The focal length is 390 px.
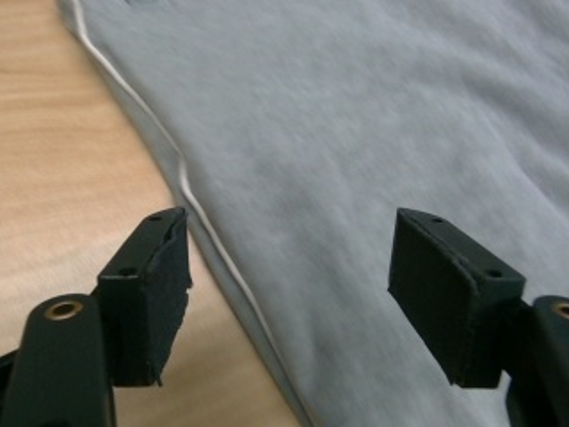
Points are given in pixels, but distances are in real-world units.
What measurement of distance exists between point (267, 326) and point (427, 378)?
5.7 centimetres

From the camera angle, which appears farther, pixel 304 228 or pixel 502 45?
pixel 502 45

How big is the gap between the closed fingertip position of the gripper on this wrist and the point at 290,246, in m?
0.032

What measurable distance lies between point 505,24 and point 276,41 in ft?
0.490

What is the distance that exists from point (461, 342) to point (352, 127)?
4.89 inches

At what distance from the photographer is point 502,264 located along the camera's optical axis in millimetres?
74

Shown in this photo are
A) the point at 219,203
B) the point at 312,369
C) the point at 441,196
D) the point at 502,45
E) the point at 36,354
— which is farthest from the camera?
the point at 502,45

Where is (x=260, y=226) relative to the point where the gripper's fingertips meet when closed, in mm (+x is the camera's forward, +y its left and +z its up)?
(32, 9, 3)

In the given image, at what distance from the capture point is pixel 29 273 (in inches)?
4.75

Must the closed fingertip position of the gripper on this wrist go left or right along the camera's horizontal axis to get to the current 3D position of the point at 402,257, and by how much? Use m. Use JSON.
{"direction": "right", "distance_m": 0.028}

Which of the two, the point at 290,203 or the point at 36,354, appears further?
the point at 290,203

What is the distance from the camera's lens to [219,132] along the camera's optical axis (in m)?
0.163

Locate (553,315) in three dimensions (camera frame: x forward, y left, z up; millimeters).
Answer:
(66, -43, -16)

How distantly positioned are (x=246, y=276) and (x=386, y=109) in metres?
0.109

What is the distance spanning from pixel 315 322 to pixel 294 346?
0.036ft

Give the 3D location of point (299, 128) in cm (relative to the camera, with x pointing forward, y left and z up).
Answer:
(17.3, -0.6, 3.8)

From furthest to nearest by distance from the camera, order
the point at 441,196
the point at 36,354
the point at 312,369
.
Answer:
the point at 441,196
the point at 312,369
the point at 36,354

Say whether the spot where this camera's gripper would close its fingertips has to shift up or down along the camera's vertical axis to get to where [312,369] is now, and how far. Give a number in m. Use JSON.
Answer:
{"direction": "down", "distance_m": 0.043}

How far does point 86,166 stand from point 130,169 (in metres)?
0.017

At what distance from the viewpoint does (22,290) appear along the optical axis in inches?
4.63

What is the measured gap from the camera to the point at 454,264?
0.248 feet

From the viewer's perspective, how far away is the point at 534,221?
169 millimetres

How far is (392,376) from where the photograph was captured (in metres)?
0.131

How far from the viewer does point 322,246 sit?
0.148 meters

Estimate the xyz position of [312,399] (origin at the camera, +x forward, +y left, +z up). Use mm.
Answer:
(122, -8, -59)

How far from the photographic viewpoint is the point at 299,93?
18.3 centimetres
